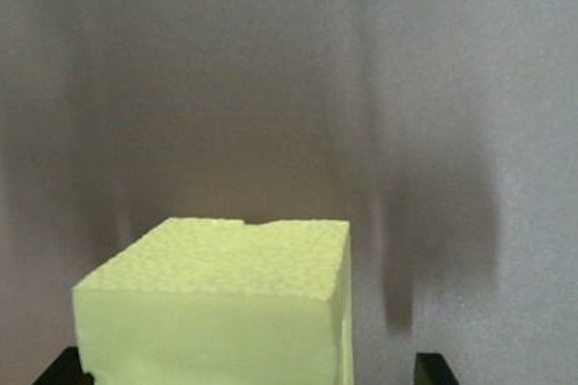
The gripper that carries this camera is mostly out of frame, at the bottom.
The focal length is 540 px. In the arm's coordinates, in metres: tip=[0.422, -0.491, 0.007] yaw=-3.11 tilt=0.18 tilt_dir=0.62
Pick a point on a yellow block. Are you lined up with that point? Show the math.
Yellow block: pixel (216, 324)
Spot straight below the gripper: (255, 380)
Offset right in the picture ≈ 0.002 m
Offset up in the picture ≈ 0.040 m
Picture right, in the arm's axes = (cos(yaw), sin(yaw)) = (cos(-3.11), sin(-3.11)) = (-1.000, -0.032)
Picture up, in the arm's axes = (-sin(yaw), cos(yaw)) = (0.032, -1.000)
Move = offset right · picture right + offset up · picture up = 0.002 · (-1.000, -0.032) + 0.040 · (0.032, -1.000) = (-0.001, -0.040) m
New position = tip + move = (0.422, -0.491) + (-0.001, -0.040) = (0.421, -0.531) m
Distance to move = √((-0.001)² + (-0.040)²) = 0.040 m
Lined up (within 0.02 m)? 0.040 ≥ 0.02, so no
